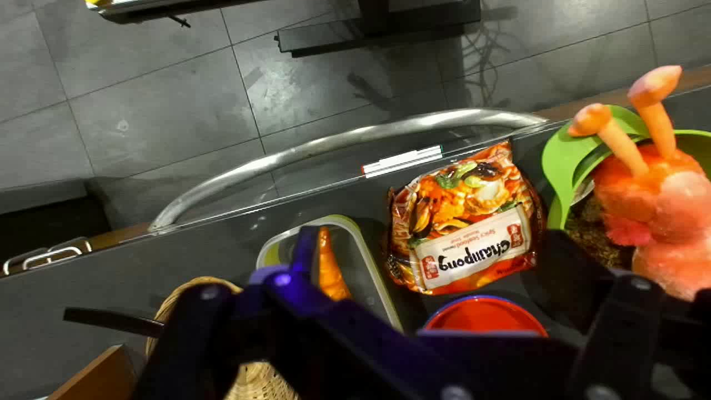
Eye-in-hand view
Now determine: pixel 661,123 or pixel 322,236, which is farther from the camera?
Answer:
pixel 322,236
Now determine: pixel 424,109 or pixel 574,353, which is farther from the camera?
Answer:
pixel 424,109
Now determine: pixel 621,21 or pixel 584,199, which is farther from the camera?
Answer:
pixel 621,21
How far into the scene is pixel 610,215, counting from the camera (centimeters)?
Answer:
38
